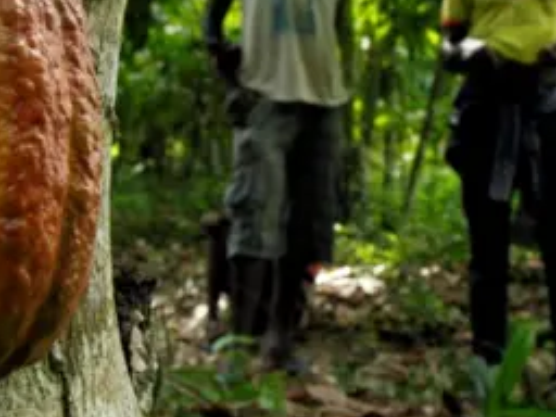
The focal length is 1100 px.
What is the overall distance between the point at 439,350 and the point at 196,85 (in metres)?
3.70

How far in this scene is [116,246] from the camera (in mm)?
6015

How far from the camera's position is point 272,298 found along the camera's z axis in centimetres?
361

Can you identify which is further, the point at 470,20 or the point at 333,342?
the point at 333,342

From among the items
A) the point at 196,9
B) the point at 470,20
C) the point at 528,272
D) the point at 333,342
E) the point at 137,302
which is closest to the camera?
the point at 137,302

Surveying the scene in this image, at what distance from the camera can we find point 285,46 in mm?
3600

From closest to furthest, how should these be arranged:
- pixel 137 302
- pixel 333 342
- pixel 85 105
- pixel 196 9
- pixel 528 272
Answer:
pixel 85 105
pixel 137 302
pixel 333 342
pixel 528 272
pixel 196 9

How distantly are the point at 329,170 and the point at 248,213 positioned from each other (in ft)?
1.19

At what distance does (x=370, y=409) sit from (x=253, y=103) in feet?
3.93

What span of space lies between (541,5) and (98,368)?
8.74 feet

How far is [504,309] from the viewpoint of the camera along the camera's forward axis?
322 centimetres

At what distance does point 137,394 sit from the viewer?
33.2 inches

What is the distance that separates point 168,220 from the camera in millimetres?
6633

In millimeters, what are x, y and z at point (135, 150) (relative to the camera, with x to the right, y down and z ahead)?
(-974, -394, 7463)

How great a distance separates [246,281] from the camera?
3626 mm

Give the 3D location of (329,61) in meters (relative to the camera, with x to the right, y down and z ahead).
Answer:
(0.17, -0.49, 3.67)

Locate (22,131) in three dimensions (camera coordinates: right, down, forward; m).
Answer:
(-0.14, -0.04, 0.59)

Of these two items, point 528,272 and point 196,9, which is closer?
point 528,272

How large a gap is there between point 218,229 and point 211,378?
1.65 metres

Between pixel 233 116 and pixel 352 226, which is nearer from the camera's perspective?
pixel 233 116

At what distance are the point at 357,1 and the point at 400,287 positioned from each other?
77.3 inches

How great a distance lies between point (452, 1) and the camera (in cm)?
327

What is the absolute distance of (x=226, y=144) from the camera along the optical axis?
25.4 ft
